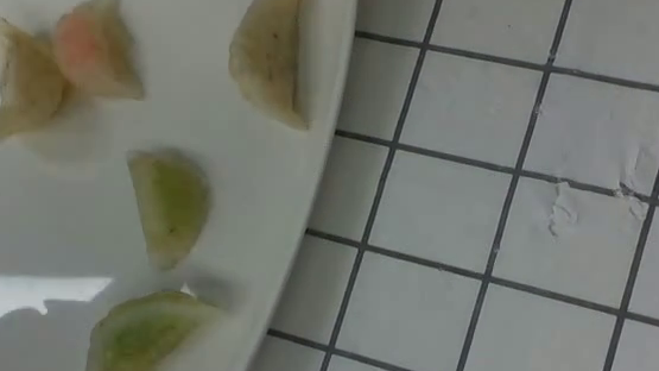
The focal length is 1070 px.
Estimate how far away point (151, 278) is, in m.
0.411
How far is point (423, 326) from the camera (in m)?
0.380
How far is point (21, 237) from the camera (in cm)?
43.4
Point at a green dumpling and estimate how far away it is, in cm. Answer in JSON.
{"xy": [151, 322], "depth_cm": 38.9}
